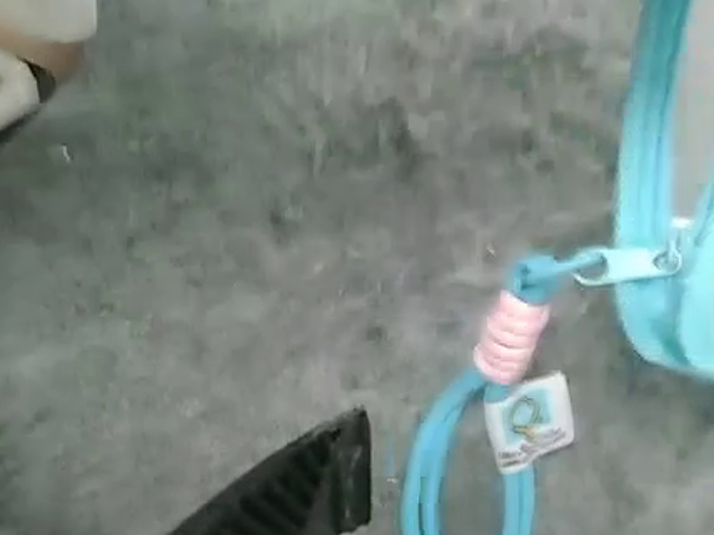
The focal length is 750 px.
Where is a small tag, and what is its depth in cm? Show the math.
Position in the image: (531, 417)
Opposite edges: (489, 437), (572, 410)
Size in the image = sqrt((572 - 489)^2 + (437 - 410)^2) = 87 px
Actual size: about 3.1 cm
Distance = focal length * actual size / size in the image = 750 * 3.1 / 87 = 26.7 cm
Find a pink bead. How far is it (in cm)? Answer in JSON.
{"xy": [507, 334], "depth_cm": 23.3}
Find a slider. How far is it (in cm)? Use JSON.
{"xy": [629, 264], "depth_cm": 21.7}
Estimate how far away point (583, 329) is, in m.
0.265
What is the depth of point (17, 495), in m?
0.209
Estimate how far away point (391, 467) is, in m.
0.240
